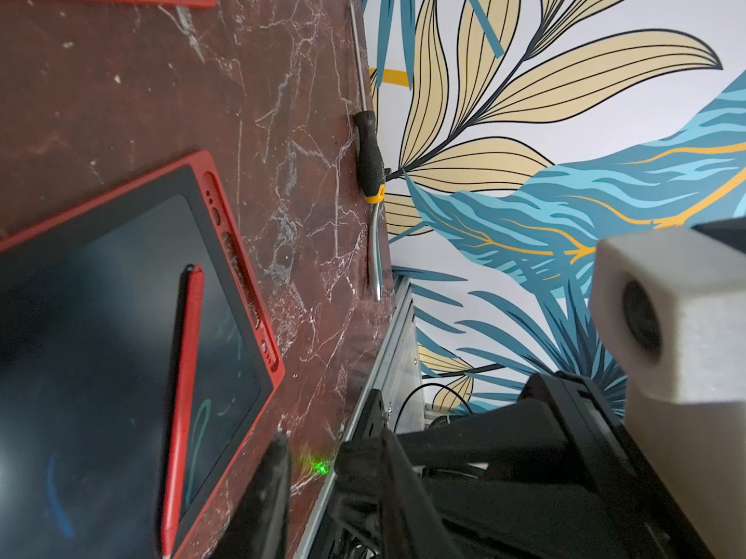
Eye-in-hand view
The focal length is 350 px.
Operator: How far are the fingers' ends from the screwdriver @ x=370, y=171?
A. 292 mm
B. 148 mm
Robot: A.
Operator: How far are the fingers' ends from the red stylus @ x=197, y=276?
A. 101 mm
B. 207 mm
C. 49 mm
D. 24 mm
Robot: A.
